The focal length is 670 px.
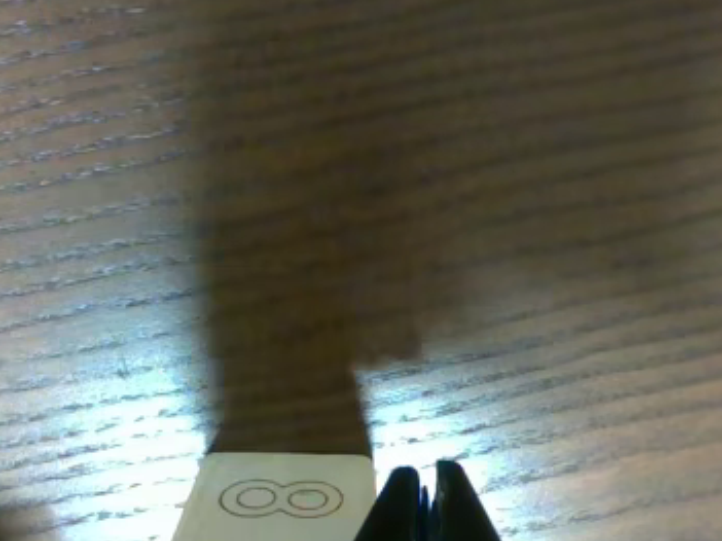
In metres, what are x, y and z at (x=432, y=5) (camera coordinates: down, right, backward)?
(-0.042, 0.012, -0.105)

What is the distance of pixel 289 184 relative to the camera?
11.1 centimetres

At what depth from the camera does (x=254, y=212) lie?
0.365ft

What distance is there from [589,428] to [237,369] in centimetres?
6.5

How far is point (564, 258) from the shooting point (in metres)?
0.114

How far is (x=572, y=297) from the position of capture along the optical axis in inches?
4.55

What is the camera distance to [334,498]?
0.109 metres

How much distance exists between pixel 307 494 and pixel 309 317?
0.095ft

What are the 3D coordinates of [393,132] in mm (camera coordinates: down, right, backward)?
(-22, 6, -109)

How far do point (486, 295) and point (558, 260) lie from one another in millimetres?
14

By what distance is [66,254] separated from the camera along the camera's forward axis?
112 millimetres

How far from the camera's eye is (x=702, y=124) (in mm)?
110

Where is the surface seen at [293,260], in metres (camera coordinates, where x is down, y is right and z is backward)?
(-0.002, -0.011, -0.113)

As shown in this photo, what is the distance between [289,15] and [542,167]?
4.8cm

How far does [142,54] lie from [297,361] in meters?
0.055

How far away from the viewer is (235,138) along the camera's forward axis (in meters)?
0.109

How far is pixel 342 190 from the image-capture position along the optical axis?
11.1cm
